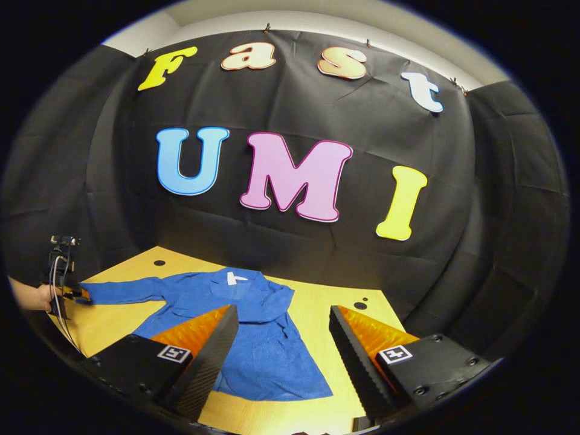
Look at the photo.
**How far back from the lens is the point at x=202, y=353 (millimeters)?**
66 millimeters

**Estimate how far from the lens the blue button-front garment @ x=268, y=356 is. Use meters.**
0.33 meters

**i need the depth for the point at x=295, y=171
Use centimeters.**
62 centimeters

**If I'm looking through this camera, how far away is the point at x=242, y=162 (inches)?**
25 inches

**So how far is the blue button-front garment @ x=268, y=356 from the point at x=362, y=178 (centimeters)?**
65 centimeters

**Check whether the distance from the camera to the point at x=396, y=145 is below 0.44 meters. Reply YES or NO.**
NO

